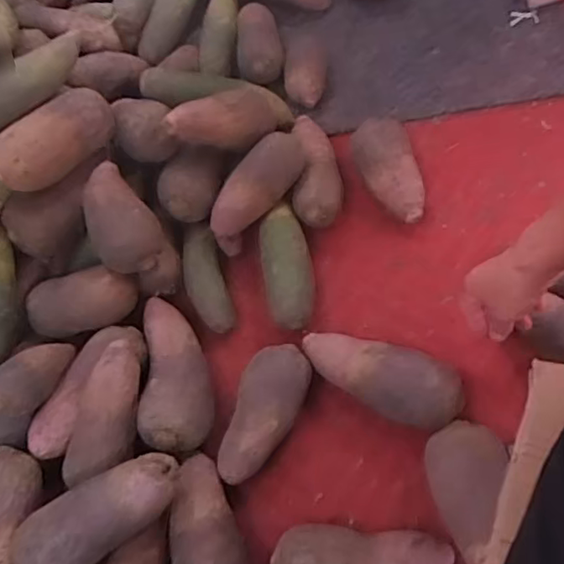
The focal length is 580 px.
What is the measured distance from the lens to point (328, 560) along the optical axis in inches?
20.55

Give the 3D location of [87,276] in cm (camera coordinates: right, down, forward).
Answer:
(-22.0, -0.6, 66.8)

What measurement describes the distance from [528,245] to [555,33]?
0.58 metres

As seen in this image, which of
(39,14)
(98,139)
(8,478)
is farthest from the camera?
(39,14)

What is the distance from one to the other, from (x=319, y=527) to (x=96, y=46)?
694 millimetres

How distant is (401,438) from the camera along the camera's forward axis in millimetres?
640

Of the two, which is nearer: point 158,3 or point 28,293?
point 28,293

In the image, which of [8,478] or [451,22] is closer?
[8,478]

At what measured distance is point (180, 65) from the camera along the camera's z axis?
0.90 metres

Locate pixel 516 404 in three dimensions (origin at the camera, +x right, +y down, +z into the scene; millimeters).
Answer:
(259, 136, 633)

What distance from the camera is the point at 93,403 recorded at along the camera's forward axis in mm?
601

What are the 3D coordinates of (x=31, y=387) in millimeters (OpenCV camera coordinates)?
(-259, 109, 610)

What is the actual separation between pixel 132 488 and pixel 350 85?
0.64 metres

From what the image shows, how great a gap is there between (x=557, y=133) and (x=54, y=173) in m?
0.64

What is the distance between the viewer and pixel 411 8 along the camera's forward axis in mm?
921

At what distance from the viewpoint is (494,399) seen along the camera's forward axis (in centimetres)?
63.9

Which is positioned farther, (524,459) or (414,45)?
(414,45)

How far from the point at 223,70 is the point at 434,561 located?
0.69m

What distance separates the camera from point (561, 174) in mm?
759

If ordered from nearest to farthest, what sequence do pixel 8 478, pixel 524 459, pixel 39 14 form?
1. pixel 524 459
2. pixel 8 478
3. pixel 39 14

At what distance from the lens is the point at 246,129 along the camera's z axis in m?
0.70

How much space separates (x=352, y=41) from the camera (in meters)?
0.89

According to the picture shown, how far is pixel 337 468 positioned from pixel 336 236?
29.1 centimetres
